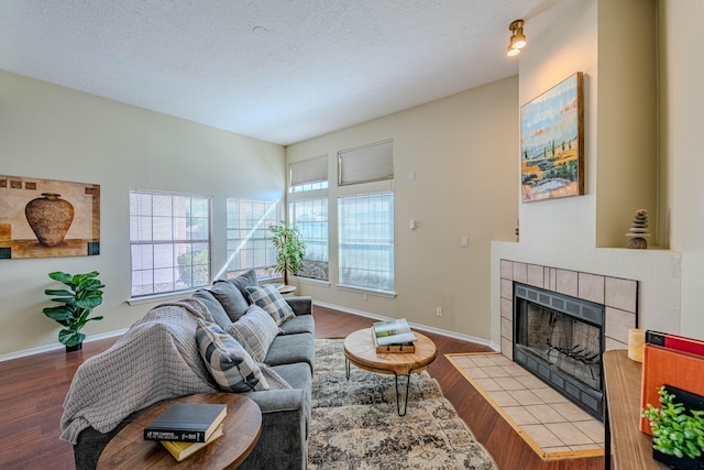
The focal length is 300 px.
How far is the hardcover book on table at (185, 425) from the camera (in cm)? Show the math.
Edge pixels: (144, 439), (226, 406)
True size ≈ 30.6 cm
Size in the image = √((226 − 144)² + (439 − 406)²) = 88 px
Depth = focal length × true size ÷ size in the image = 300 × 30.6 ÷ 88 = 104.3 cm
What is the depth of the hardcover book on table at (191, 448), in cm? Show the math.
Edge pixels: (162, 445), (223, 428)
True size ≈ 20.6 cm
Size in the image = √((223 − 162)² + (445 − 428)²) = 63 px
Depth = focal length × true size ÷ size in the image = 300 × 20.6 ÷ 63 = 98.1 cm
